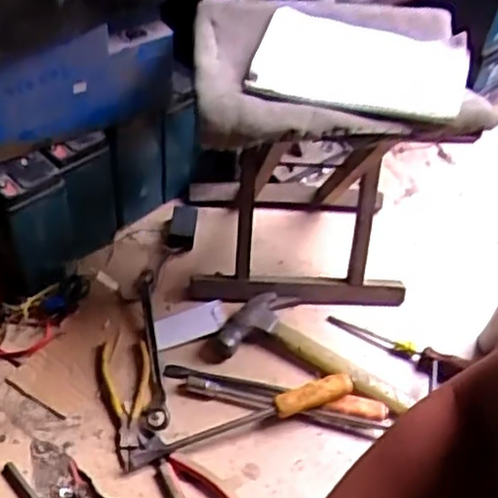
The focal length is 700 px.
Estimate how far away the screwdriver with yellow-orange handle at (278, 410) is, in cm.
76.2
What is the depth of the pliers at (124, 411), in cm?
78.5
